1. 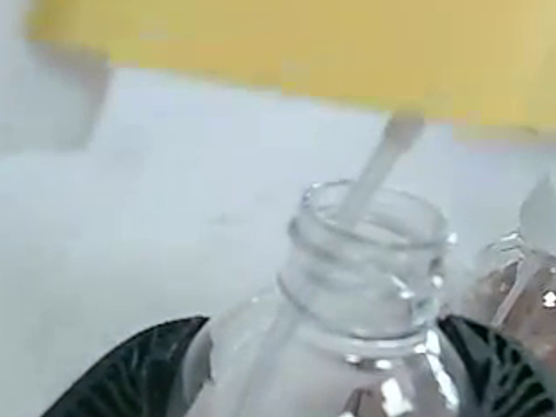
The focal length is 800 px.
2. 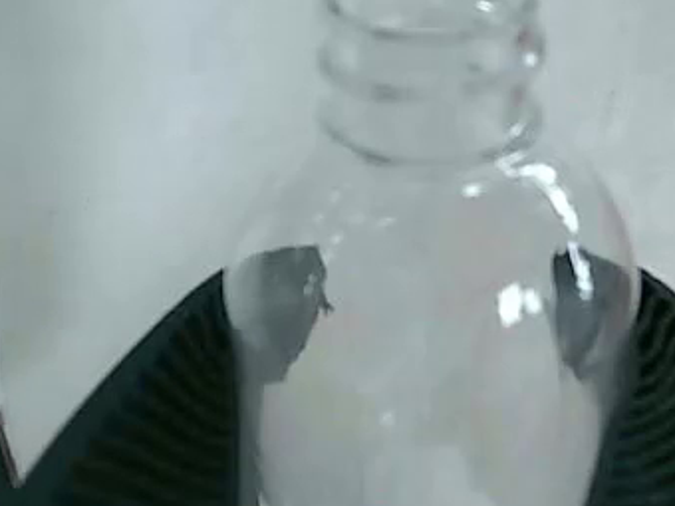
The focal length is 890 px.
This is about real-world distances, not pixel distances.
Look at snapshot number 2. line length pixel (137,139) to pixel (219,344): 0.109 m
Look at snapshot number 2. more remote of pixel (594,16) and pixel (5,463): Pixel (594,16)
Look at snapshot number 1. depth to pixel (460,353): 0.123 m
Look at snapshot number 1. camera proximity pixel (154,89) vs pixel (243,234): Pixel (243,234)
